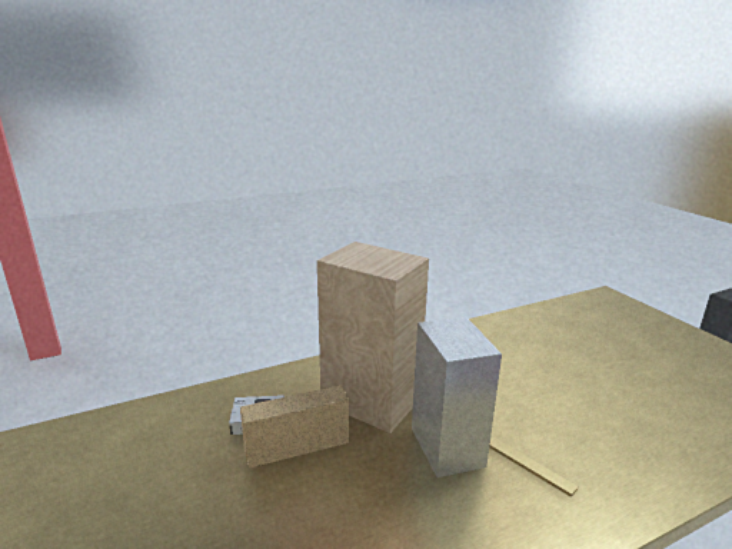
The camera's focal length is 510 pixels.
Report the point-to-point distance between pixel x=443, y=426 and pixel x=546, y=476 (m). 0.170 meters
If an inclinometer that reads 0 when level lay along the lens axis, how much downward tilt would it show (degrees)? 23°
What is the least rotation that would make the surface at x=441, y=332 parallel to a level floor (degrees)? 0°
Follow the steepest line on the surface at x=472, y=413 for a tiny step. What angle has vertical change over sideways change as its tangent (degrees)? 90°
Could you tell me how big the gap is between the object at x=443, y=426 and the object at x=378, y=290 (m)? 0.022 meters
